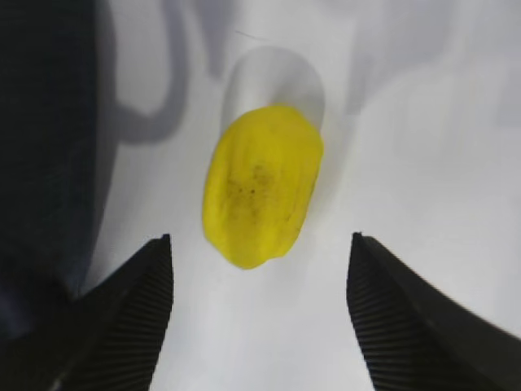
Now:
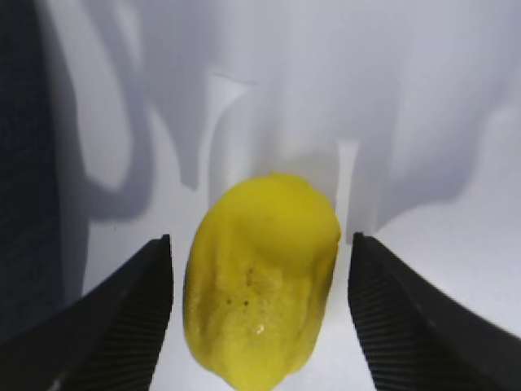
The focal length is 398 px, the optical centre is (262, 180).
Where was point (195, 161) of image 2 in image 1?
[215, 98]
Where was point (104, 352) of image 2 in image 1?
on the gripper
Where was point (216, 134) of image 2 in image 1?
[233, 77]
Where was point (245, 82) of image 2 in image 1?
[259, 37]
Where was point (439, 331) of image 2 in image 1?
on the gripper
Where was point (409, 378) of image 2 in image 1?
on the gripper
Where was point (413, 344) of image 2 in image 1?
on the gripper
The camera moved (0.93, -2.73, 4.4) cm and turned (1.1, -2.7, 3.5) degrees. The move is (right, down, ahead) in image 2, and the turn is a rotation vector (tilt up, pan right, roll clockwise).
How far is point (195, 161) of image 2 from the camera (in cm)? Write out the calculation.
Same point in image 1: (215, 98)
Lens distortion: small
Corrected for the turn = (215, 98) rotated by (-1.1, 2.7, -3.5) degrees = (229, 109)
Disparity in y = 109 - 161 = -52 px
Pixels from centre = 109 - 180 = -71 px
Depth = (focal length × move down - pixels from centre × move ahead) / disparity = (398 × (-2.73) - (-71) × 4.4) / (-52) = (-1086.54 - (-312.4)) / (-52) = -774.14 / (-52) = 14.9 cm
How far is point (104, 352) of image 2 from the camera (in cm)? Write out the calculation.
Same point in image 1: it moves with the camera, so can't triangulate
Estimated depth ≈ 7.3 cm
